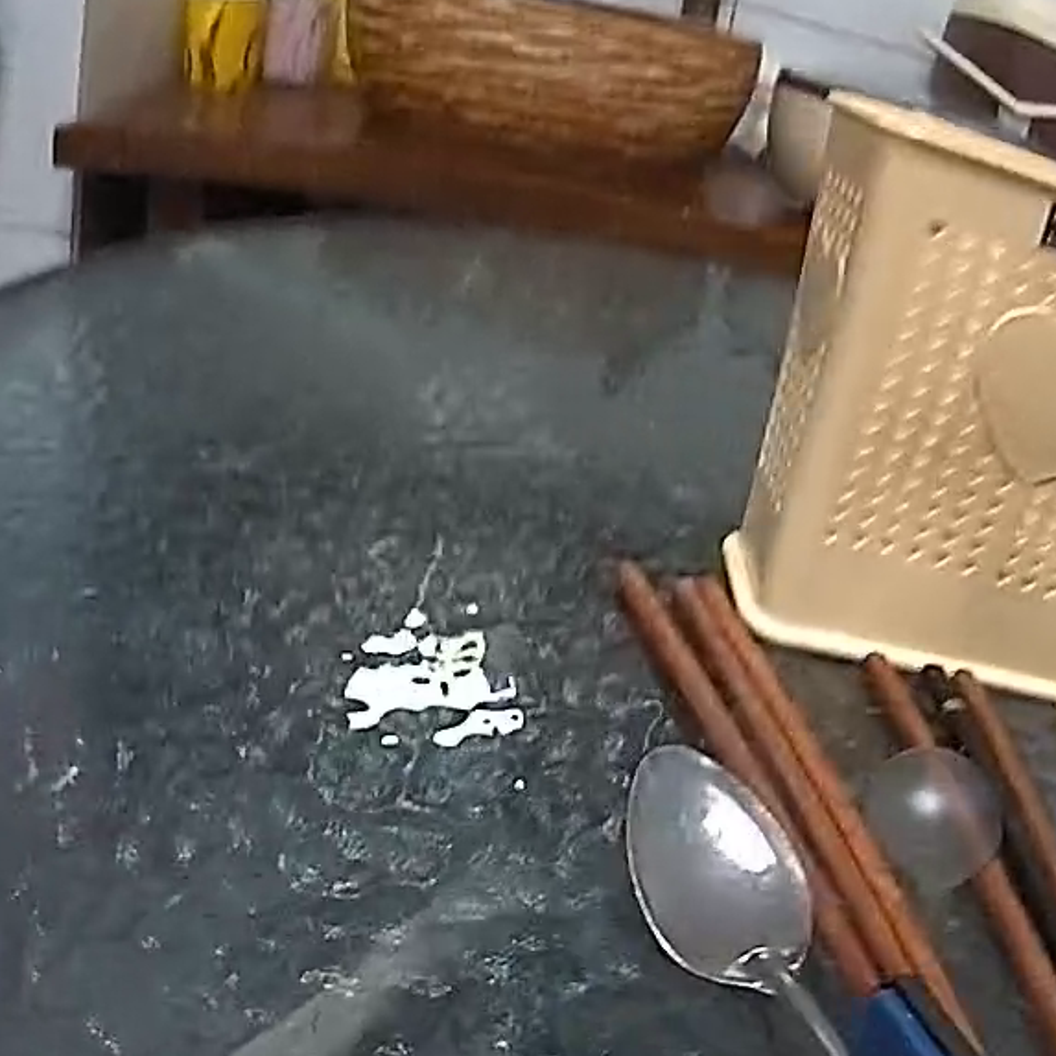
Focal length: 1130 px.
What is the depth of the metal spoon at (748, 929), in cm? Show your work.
True span ≈ 3.1 cm
Edge pixels: (700, 978), (806, 872)
Span in the image = √((806 − 700)² + (978 − 872)²) = 150 px
Distance = focal length × true span / span in the image = 1130 × 3.1 / 150 = 23.4 cm
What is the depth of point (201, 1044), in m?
0.19
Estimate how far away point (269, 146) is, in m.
0.83
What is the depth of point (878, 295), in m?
0.26
